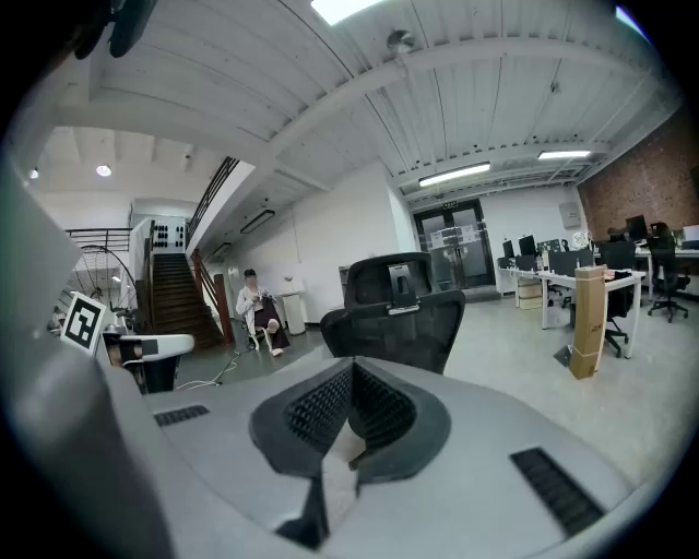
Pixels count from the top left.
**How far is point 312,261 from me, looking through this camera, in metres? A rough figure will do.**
Depth: 3.0 metres.

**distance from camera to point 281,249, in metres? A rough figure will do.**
Looks like 3.5 metres.

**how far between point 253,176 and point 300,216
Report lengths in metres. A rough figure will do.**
It comes to 1.3 metres.

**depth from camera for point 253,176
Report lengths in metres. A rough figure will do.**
I'd say 1.9 metres.

